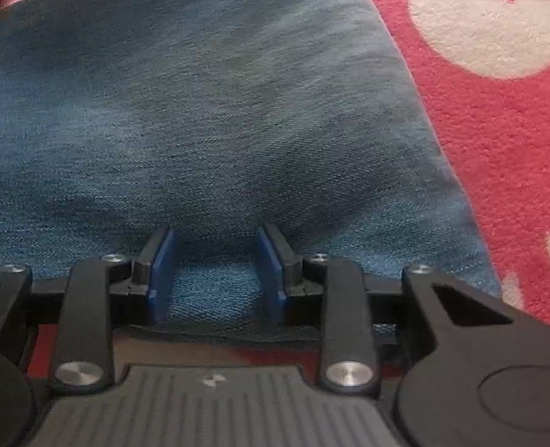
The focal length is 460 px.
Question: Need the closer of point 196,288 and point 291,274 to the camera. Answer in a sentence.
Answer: In the comparison between point 196,288 and point 291,274, the closer to the camera is point 291,274.

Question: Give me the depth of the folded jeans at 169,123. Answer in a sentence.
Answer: The scene depth at the folded jeans at 169,123 is 18.0 cm.

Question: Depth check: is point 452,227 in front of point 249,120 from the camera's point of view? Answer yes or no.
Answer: yes

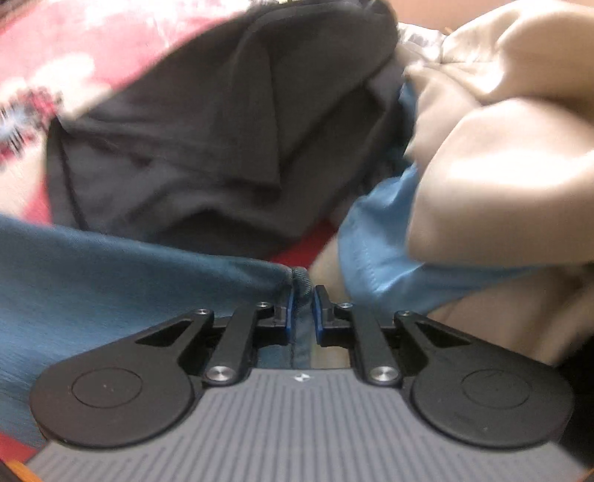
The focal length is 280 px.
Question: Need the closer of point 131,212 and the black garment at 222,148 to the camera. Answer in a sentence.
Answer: In the comparison between point 131,212 and the black garment at 222,148, the closer to the camera is point 131,212.

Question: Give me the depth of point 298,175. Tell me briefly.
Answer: The scene depth at point 298,175 is 17.0 cm.

